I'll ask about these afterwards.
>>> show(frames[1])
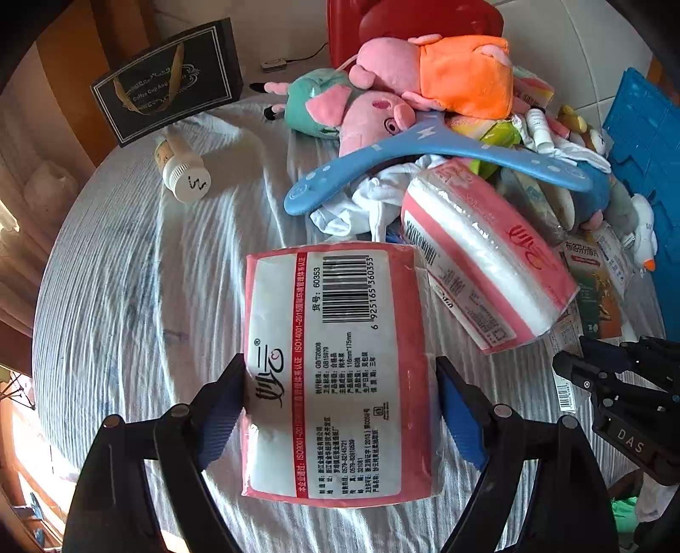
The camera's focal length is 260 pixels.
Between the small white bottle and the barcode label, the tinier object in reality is the barcode label.
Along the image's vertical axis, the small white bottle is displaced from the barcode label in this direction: up.
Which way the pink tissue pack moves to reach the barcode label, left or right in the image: left.
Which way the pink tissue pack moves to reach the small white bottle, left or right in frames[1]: left.
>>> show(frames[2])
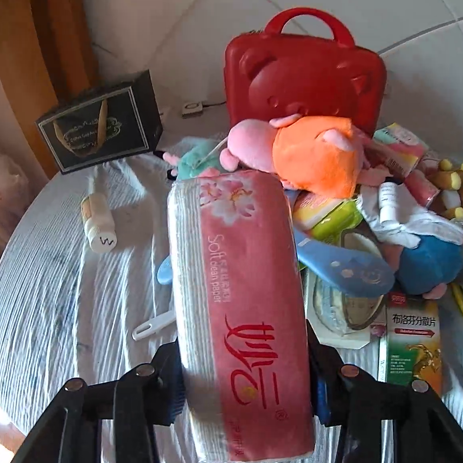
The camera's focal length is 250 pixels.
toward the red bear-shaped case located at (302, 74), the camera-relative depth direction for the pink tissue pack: farther
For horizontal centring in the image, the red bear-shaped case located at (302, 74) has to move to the left.
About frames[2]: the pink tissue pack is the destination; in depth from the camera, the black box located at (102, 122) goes closer
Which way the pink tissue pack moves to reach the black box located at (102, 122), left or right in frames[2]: left.
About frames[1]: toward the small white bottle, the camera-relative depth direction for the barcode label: farther
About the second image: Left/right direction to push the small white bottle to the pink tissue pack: right.
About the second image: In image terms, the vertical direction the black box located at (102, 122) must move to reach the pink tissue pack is down.
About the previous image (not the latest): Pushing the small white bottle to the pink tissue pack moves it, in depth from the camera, closer
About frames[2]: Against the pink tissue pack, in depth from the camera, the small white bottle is farther.
